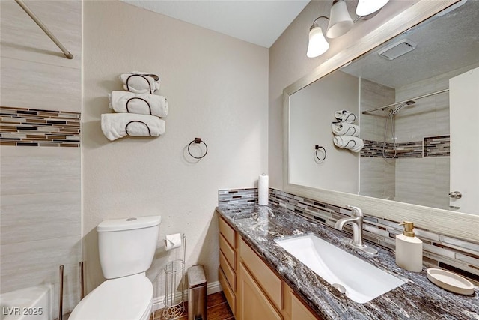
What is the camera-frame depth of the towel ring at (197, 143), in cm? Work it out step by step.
Edge pixels: (197, 137), (197, 159)
Actual span parallel to the image plane ≈ 20.7 cm
Span in pixels = 159 − 137 = 22 px
Focal length ≈ 170 px
Distance = focal length × actual span ÷ span in pixels = 170 × 20.7 ÷ 22 = 160.0 cm
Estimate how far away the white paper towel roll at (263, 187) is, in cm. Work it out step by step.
Edge pixels: (263, 173), (263, 205)
Actual span parallel to the image plane ≈ 32.2 cm
Span in pixels = 205 − 173 = 32 px
Distance = focal length × actual span ÷ span in pixels = 170 × 32.2 ÷ 32 = 171.1 cm
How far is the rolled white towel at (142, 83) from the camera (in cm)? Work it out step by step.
Edge pixels: (119, 78), (160, 80)
Actual span parallel to the image plane ≈ 30.9 cm
Span in pixels = √((160 − 119)² + (80 − 78)²) = 41 px
Distance = focal length × actual span ÷ span in pixels = 170 × 30.9 ÷ 41 = 128.1 cm
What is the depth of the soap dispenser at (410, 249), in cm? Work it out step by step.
Edge pixels: (409, 221), (408, 270)
Actual span parallel to the image plane ≈ 19.5 cm
Span in pixels = √((409 − 408)² + (270 − 221)²) = 49 px
Distance = focal length × actual span ÷ span in pixels = 170 × 19.5 ÷ 49 = 67.7 cm
